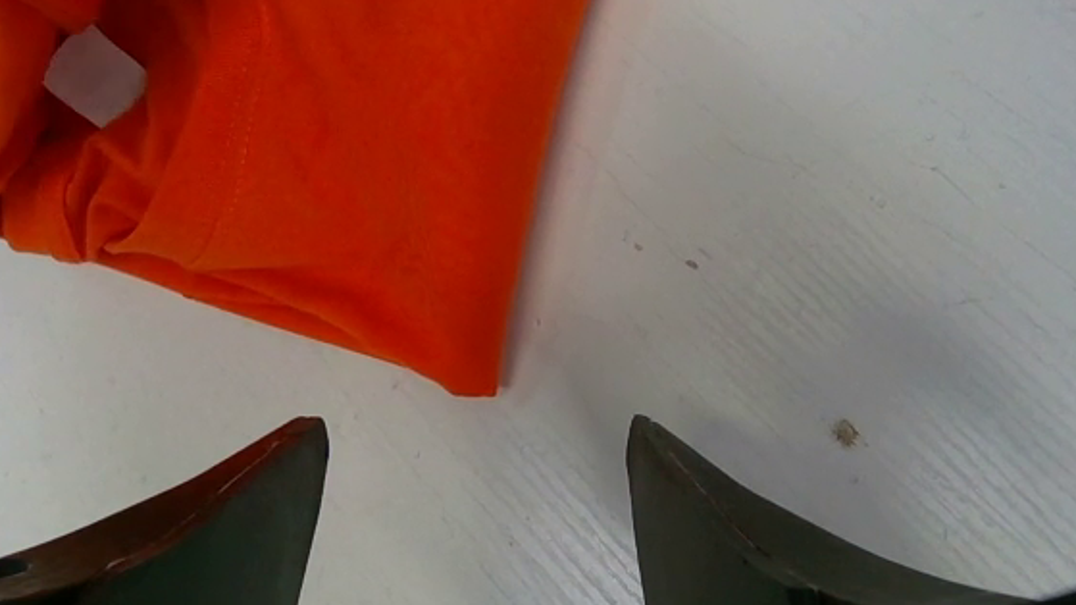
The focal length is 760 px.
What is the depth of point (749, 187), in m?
0.190
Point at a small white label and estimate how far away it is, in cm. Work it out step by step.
Pixel: (93, 74)
Edge pixels: (70, 106), (118, 48)
Span in pixels = √((118 - 70)² + (106 - 48)²) = 75 px
Actual span ≈ 2.1 cm
Distance from the camera = focal length × actual span / span in pixels = 760 × 2.1 / 75 = 21.3 cm
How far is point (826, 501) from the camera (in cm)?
18.0
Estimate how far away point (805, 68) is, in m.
0.185
